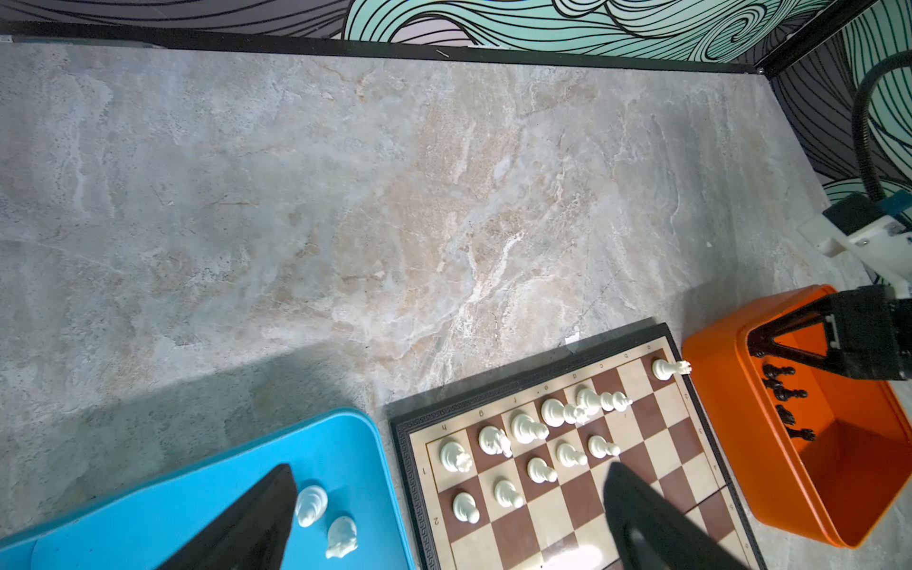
<question>Were the glossy white plastic pawn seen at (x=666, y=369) dragged directly away from the gripper, would it drift right or left in this view?
(A) right
(B) left</question>
<answer>(A)</answer>
<question>Does dragging the glossy white plastic pawn rightward take it away from the middle of the image?
(A) yes
(B) no</question>
<answer>(A)</answer>
